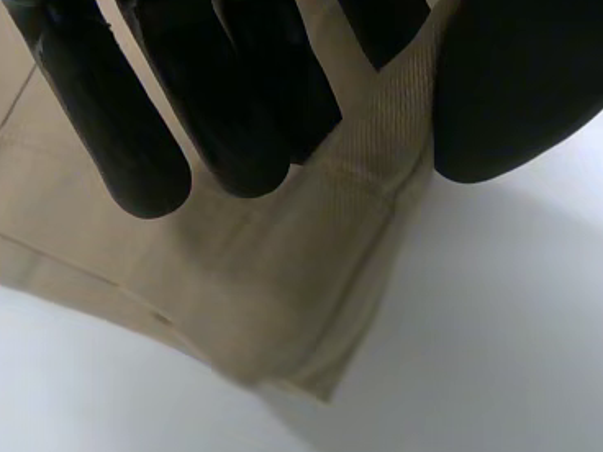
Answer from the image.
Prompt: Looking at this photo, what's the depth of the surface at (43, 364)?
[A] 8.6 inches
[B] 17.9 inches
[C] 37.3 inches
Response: [A]

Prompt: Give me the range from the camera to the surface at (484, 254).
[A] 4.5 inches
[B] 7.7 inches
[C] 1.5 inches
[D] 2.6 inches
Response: [B]

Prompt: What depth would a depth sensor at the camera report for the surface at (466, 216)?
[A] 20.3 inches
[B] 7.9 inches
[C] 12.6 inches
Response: [B]

